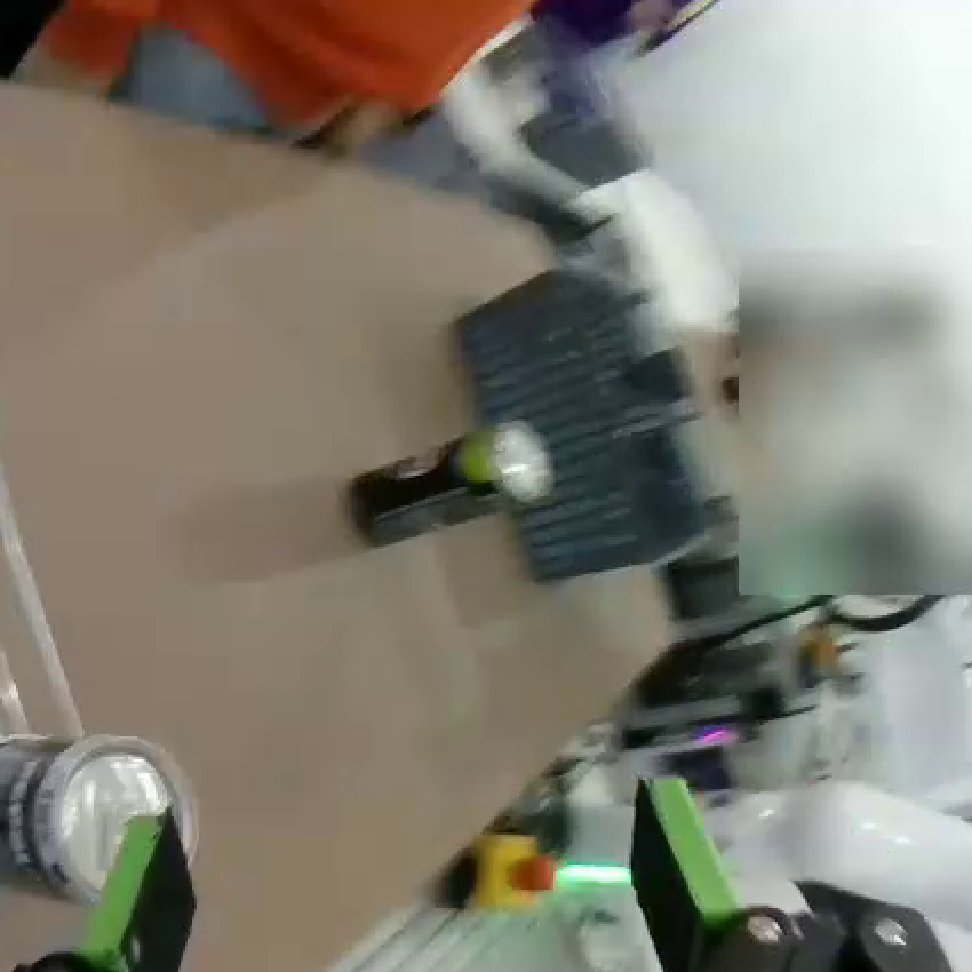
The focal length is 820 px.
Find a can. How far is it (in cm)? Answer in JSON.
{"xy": [458, 483], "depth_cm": 53.5}
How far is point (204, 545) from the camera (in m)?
0.484
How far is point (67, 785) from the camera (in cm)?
22.9
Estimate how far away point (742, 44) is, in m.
3.173
